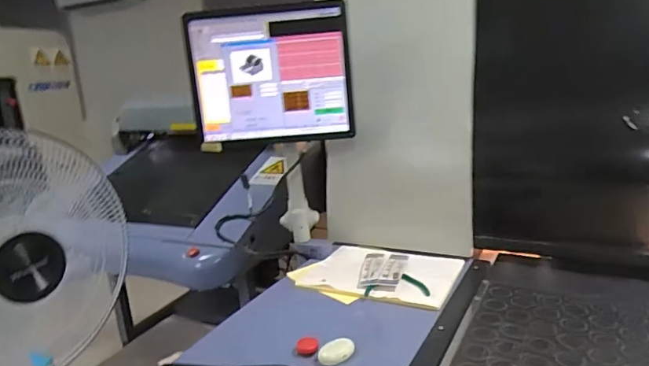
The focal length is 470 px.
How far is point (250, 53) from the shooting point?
3.538 ft

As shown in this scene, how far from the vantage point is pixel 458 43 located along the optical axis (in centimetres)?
105.8

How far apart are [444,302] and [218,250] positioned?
1.104 metres

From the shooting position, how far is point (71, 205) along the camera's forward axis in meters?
1.008

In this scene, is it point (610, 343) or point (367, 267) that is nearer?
point (610, 343)

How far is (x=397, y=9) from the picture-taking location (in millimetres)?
1054

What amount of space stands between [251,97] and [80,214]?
0.444 metres

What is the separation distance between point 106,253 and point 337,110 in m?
0.606

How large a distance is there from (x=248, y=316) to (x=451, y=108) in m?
0.634

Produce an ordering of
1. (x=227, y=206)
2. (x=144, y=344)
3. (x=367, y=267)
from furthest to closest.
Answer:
(x=227, y=206)
(x=144, y=344)
(x=367, y=267)

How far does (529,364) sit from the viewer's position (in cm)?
68.8

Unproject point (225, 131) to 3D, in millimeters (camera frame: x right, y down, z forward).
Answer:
(-233, -120, 1127)

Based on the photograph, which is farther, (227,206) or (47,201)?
(227,206)

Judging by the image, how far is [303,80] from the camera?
3.561 ft

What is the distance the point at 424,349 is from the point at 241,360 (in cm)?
29.9

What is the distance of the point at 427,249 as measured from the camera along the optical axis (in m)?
1.116

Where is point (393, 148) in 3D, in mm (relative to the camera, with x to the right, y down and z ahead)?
(168, -84, 1145)

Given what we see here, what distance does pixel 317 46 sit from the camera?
42.02 inches

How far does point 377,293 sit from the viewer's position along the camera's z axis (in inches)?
36.74

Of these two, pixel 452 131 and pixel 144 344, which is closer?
pixel 452 131

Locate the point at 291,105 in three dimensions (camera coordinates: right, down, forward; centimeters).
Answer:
(-7.4, -18.0, 110.3)

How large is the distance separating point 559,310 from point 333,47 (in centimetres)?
70.1

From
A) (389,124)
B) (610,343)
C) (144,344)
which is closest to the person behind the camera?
(610,343)
